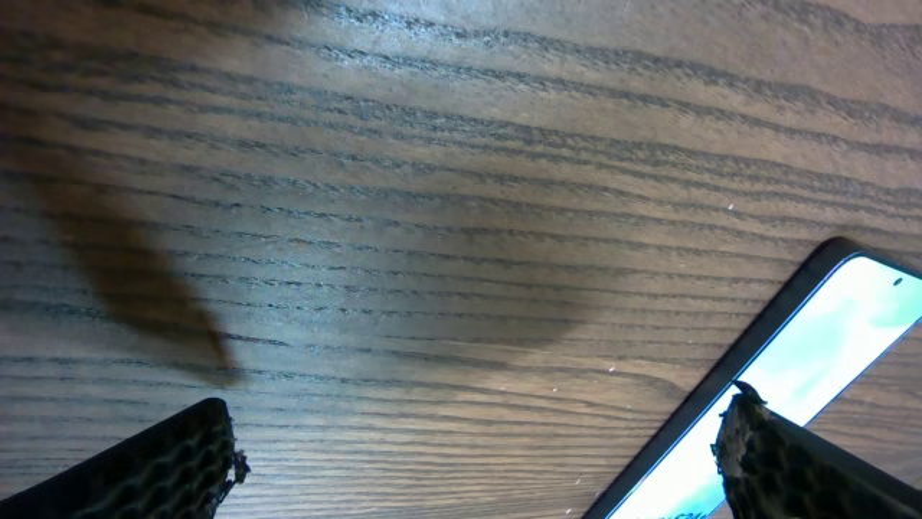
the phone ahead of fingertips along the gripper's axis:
6.2cm.
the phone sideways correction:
12.8cm right.
